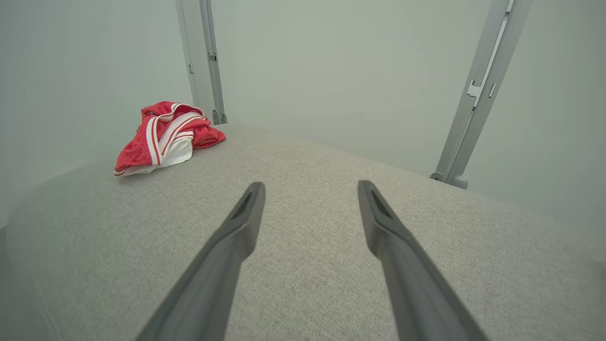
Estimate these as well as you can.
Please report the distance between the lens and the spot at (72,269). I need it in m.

around 0.239 m

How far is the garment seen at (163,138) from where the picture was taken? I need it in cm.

around 40.7 cm

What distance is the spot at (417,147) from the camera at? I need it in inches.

around 26.7 in

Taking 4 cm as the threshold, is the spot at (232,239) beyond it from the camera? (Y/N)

Y

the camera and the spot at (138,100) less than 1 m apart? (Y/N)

Y

